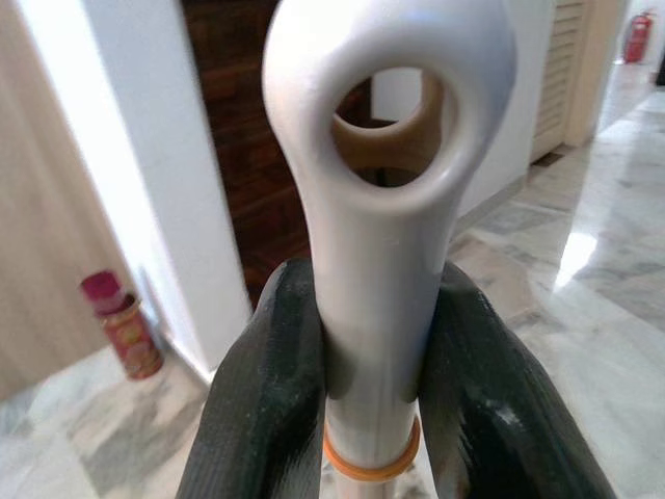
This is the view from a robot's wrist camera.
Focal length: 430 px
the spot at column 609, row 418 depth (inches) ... 35.5
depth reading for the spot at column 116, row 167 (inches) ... 32.2
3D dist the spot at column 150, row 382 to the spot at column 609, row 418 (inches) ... 42.9
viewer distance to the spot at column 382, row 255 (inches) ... 2.3
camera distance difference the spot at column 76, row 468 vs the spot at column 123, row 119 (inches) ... 8.9
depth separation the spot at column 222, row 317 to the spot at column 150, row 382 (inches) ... 6.3
